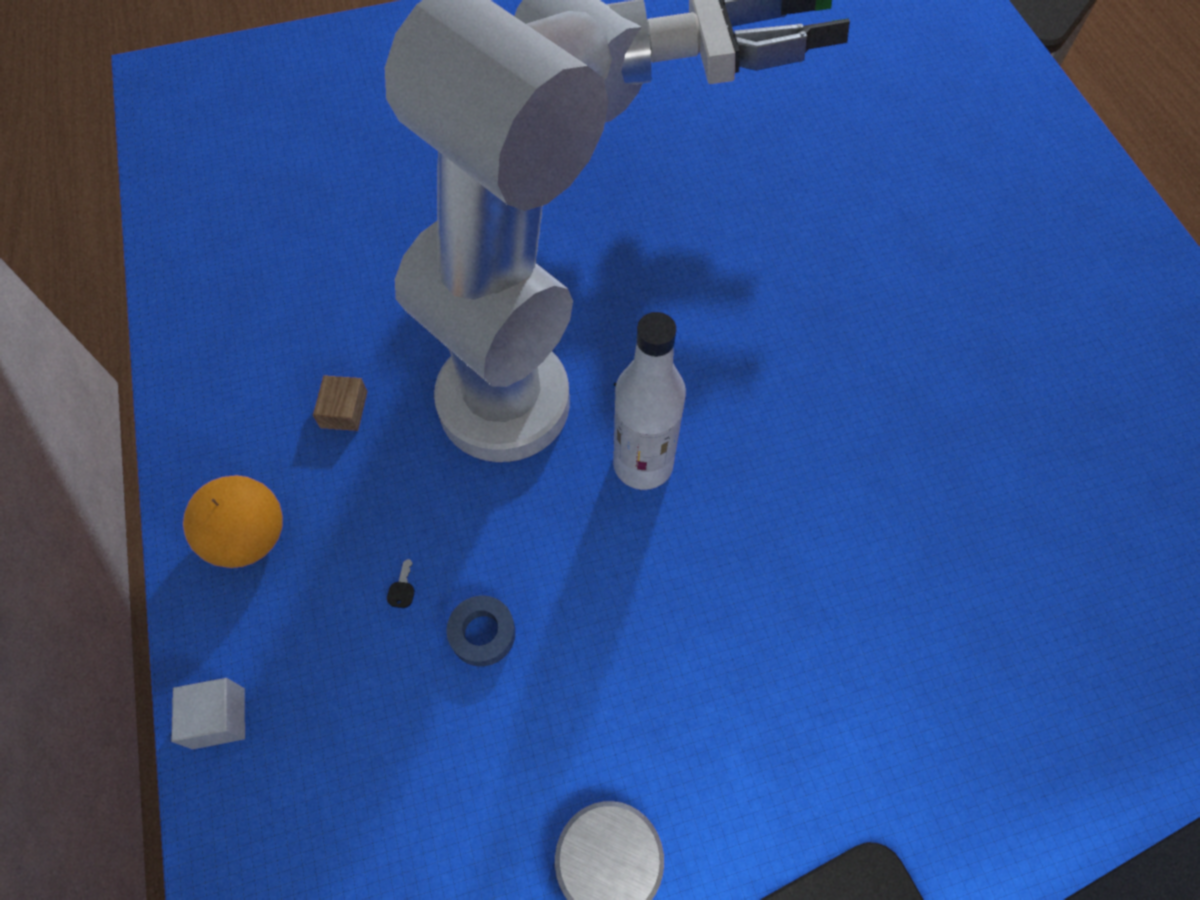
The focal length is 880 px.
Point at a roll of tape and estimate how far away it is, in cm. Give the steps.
Location: (469, 614)
Endpoints: (462, 602), (500, 659)
Span in pixels = √((500 − 462)² + (659 − 602)²) = 69 px
Physical span ≈ 6.1 cm
Distance from the camera = focal length × physical span / span in pixels = 880 × 6.1 / 69 = 77.8 cm
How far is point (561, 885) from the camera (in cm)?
67.2
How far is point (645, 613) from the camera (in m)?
0.80
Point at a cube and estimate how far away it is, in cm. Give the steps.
Location: (208, 713)
Endpoints: (208, 681), (208, 745)
Span in pixels = 745 − 681 = 64 px
Physical span ≈ 5.2 cm
Distance from the camera = focal length × physical span / span in pixels = 880 × 5.2 / 64 = 71.5 cm
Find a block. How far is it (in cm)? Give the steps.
Location: (340, 403)
Endpoints: (334, 428), (345, 377)
Span in pixels = √((345 − 334)² + (428 − 377)²) = 52 px
Physical span ≈ 5.2 cm
Distance from the camera = focal length × physical span / span in pixels = 880 × 5.2 / 52 = 88.0 cm
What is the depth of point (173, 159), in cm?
105.6
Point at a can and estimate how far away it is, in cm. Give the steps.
Location: (609, 854)
Endpoints: (556, 850), (662, 850)
Span in pixels = 662 − 556 = 106 px
Physical span ≈ 8.2 cm
Distance from the camera = focal length × physical span / span in pixels = 880 × 8.2 / 106 = 68.1 cm
